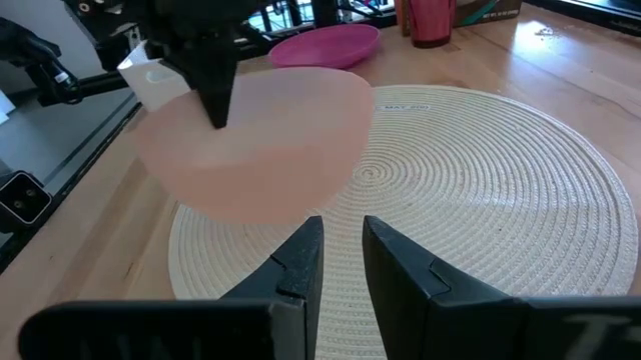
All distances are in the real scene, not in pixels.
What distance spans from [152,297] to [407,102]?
32.9cm

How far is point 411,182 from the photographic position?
280mm

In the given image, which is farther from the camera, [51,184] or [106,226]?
[51,184]

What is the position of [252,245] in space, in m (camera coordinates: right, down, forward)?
(-0.053, 0.051, 0.258)

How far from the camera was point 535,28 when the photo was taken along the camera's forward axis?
1.640ft

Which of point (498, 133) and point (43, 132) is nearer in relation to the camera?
point (498, 133)

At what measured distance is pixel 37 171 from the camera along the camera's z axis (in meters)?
0.455

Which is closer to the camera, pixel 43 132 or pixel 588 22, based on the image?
pixel 588 22

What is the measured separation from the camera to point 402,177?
0.288 metres

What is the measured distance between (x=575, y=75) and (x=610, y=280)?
0.935 feet

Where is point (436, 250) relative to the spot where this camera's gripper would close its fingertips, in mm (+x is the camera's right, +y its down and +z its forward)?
(69, 29, 113)

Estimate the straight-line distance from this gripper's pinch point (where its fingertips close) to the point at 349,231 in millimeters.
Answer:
143

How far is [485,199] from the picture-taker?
0.249m

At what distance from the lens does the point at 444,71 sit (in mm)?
441

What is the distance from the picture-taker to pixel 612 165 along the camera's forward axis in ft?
0.823

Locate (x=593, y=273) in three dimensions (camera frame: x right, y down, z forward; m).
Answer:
(0.160, 0.054, 0.188)

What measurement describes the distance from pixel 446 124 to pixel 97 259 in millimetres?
354

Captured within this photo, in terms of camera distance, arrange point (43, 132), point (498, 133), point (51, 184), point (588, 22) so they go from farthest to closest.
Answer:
point (43, 132) > point (588, 22) > point (51, 184) > point (498, 133)

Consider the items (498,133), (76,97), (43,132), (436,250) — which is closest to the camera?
(436,250)

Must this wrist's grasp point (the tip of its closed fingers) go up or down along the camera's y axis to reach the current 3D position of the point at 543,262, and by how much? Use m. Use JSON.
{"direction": "down", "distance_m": 0.032}

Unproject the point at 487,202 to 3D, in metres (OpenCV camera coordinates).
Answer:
(0.127, 0.016, 0.246)

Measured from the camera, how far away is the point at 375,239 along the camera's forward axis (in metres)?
0.091

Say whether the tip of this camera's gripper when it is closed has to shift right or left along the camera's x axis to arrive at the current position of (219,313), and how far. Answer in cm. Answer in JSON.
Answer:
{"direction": "left", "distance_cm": 2.1}

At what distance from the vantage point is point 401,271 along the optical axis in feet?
0.240

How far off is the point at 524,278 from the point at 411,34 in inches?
18.68

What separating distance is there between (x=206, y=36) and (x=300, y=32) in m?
0.495

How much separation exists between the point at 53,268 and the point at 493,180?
1.255 ft
